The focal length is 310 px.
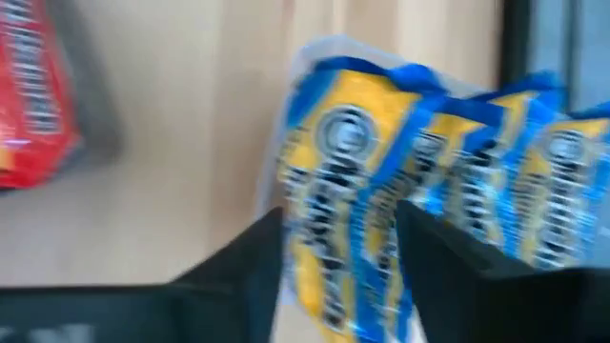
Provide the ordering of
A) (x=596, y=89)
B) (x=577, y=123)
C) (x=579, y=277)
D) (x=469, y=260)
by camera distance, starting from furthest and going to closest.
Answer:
(x=596, y=89), (x=577, y=123), (x=469, y=260), (x=579, y=277)

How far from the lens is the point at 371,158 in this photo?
0.13 meters

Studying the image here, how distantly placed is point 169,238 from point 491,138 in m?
0.20

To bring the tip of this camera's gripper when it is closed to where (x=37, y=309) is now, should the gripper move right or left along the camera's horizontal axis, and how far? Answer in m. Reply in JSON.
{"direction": "left", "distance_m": 0.042}

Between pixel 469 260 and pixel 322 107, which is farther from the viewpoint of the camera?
pixel 322 107

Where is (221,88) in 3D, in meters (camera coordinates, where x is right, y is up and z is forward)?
(-0.058, 0.058, 0.213)

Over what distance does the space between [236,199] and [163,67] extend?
0.330 ft

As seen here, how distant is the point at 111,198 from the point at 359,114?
0.538 ft

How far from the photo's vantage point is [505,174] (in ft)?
0.47

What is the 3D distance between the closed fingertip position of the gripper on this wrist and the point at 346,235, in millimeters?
27

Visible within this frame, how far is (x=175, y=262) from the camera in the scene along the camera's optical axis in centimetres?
20.6

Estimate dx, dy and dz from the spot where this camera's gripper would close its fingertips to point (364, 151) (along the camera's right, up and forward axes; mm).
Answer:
(15, 27, 25)

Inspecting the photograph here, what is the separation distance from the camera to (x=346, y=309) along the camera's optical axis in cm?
13.4

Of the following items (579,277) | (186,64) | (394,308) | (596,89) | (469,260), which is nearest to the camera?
(579,277)

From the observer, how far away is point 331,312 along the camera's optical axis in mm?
135

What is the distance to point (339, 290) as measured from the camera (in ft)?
0.44

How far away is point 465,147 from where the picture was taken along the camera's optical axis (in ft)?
0.46

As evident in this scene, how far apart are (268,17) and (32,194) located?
18.9cm

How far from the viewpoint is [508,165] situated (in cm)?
14.4

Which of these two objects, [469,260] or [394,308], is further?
[394,308]

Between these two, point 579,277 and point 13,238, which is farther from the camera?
point 13,238

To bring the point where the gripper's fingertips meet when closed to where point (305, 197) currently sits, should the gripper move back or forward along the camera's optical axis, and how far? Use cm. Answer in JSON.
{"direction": "forward", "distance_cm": 2.8}

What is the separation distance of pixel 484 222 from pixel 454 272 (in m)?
0.09

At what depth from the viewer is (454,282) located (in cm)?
6.8

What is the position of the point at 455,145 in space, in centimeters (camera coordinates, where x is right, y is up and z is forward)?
(6.8, 1.2, 14.0)

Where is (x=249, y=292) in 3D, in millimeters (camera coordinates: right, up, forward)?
(-12, -25, 64)

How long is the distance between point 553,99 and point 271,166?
16.7 centimetres
